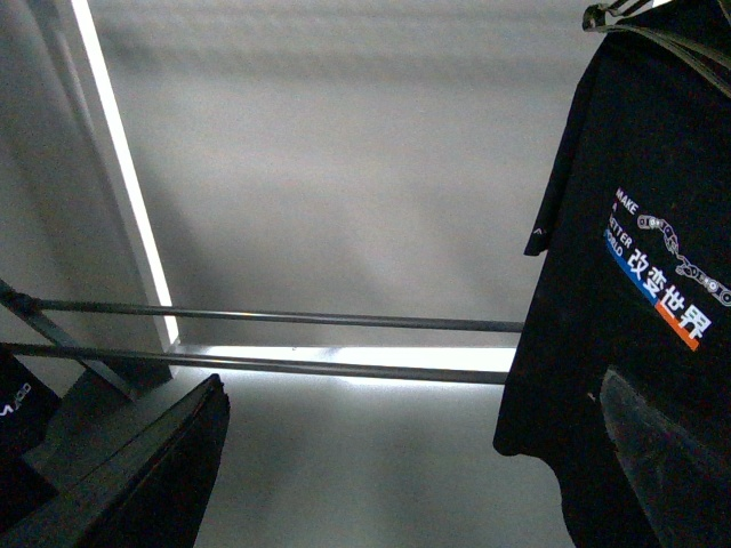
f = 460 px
the point at (x=553, y=327) or the bright light strip near (x=123, y=171) in front: point at (x=553, y=327)
camera-to-point at (x=55, y=87) distance (cm): 121.4
the point at (x=62, y=82) z distance from camera (cm): 120.9
